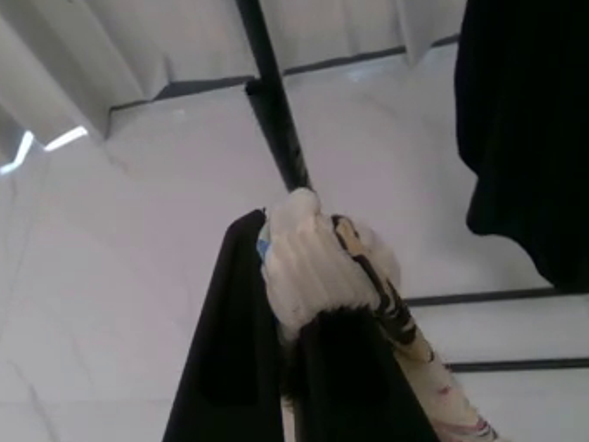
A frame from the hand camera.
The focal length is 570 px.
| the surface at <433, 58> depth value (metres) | 1.53 |
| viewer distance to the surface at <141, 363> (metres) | 1.25 |
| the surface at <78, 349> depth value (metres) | 1.30 |
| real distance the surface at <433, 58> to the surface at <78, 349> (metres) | 1.16 |
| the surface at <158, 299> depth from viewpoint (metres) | 1.33 |
